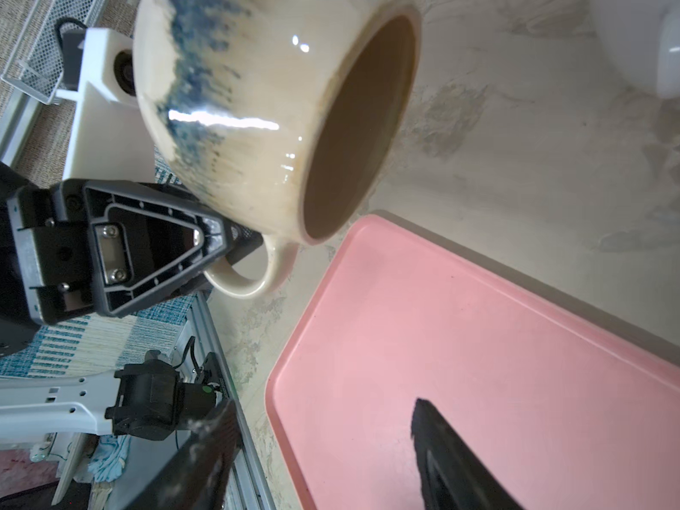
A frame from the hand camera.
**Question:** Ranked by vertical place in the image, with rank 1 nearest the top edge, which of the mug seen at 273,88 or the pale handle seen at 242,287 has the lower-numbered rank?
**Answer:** the mug

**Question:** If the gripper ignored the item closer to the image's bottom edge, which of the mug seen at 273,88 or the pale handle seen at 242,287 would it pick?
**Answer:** the mug

